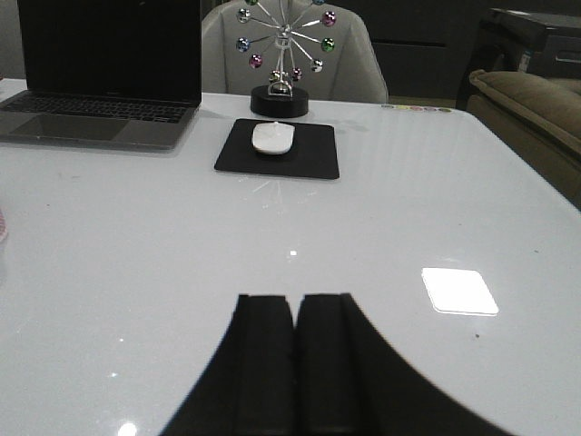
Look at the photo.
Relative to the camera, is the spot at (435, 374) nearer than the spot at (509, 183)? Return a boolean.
True
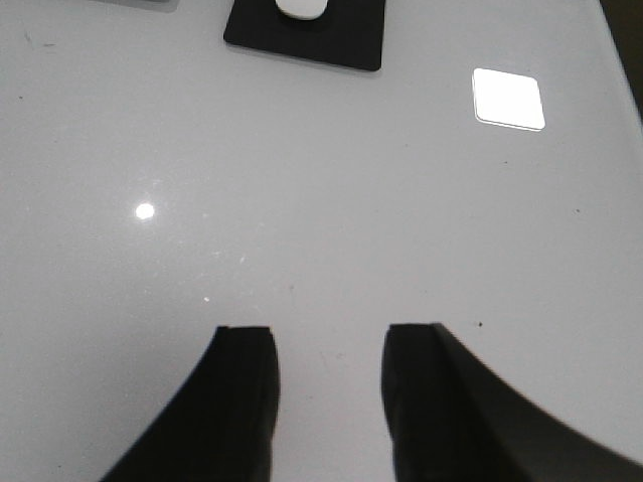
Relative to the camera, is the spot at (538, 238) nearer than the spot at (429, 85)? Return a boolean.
True
